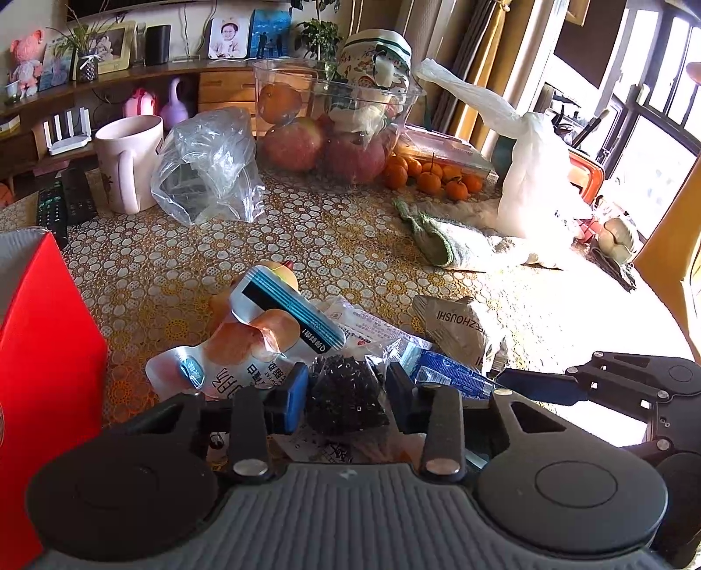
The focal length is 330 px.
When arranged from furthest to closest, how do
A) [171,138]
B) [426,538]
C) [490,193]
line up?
[490,193], [171,138], [426,538]

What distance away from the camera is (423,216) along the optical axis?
1.280 ft

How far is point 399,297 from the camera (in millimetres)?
296

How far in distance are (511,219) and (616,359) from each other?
0.951 feet

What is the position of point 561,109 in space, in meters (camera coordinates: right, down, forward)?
(1.211, -1.032, 1.343)

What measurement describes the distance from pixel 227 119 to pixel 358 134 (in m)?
0.16

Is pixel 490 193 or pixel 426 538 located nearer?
pixel 426 538

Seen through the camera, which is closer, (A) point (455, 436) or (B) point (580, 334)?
(A) point (455, 436)

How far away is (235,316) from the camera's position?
18.4 cm

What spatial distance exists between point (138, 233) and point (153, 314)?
114mm

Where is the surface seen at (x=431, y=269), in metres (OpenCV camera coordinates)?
(0.089, -0.024, 0.336)

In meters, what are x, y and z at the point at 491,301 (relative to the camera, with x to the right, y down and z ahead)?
(0.152, 0.009, 0.321)

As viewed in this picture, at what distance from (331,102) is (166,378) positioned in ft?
1.18

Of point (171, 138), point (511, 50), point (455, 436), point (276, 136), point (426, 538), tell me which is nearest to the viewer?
point (426, 538)

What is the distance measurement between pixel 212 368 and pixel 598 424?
1.109 feet

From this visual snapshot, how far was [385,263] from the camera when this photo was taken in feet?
1.07

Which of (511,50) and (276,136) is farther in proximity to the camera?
(511,50)

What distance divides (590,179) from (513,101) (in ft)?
3.71

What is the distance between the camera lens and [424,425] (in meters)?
0.10

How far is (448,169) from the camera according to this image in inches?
19.18

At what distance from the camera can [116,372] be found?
185mm

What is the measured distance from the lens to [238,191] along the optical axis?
317 millimetres

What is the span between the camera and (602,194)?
6.257 feet
